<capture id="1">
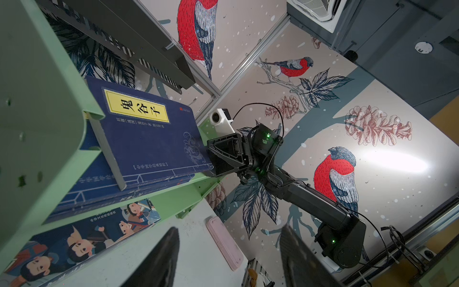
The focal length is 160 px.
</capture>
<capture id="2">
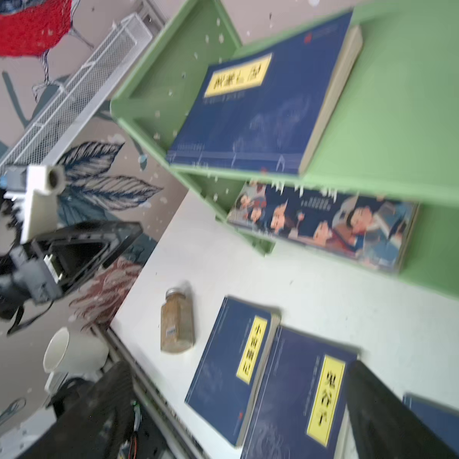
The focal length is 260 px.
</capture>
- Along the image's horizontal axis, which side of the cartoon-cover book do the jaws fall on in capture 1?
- Right.
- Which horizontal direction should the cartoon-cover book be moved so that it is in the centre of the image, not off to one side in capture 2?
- Left.
